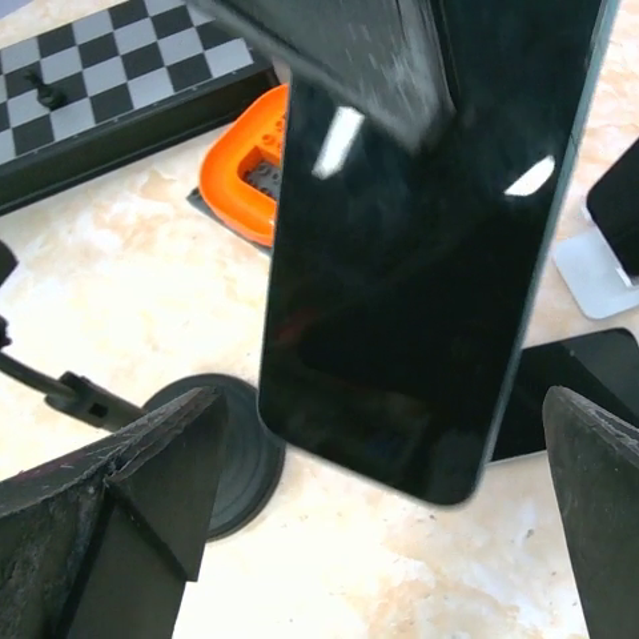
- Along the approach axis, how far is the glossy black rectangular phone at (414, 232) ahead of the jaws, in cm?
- 2.6 cm
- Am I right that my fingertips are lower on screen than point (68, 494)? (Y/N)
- N
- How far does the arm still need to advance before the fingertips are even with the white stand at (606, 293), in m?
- 0.193 m
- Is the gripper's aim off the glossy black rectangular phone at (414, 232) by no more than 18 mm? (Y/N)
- N
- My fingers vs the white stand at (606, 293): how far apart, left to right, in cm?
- Right by 15.0 cm
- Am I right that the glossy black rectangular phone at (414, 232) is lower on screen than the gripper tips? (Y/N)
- N
